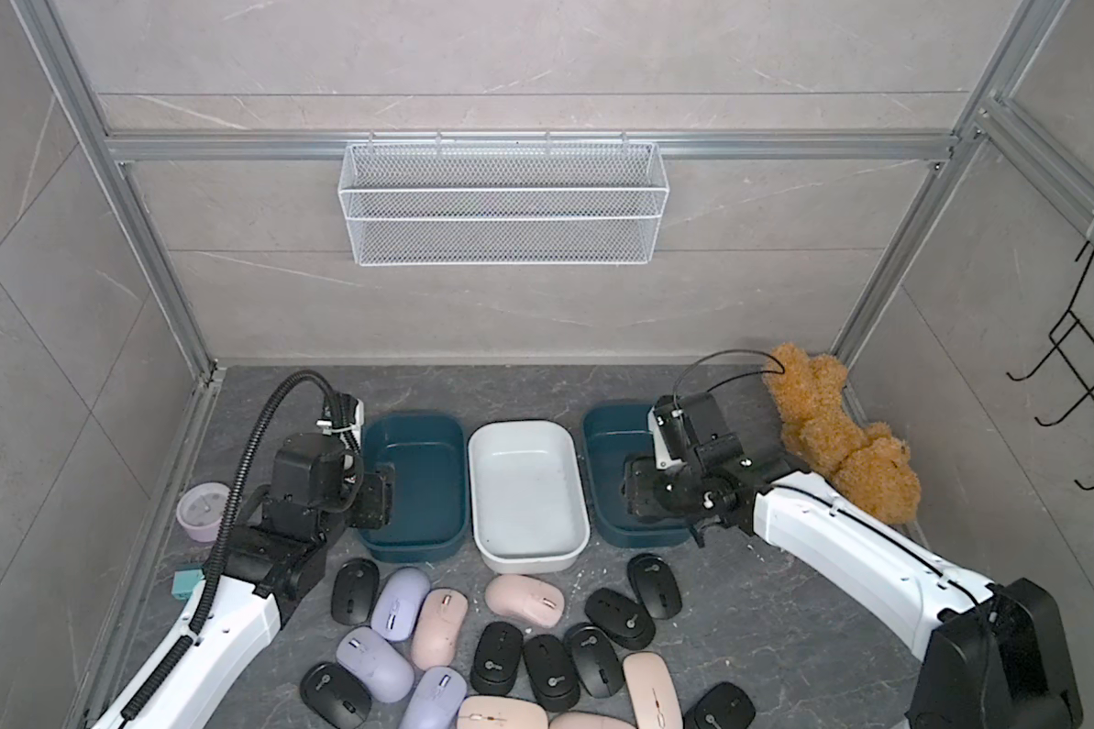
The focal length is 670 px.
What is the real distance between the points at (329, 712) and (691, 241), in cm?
87.1
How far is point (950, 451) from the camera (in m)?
1.006
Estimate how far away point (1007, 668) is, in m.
0.486
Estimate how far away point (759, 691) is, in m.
0.864
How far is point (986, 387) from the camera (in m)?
0.959
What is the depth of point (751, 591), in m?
0.952
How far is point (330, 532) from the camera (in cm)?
63.3
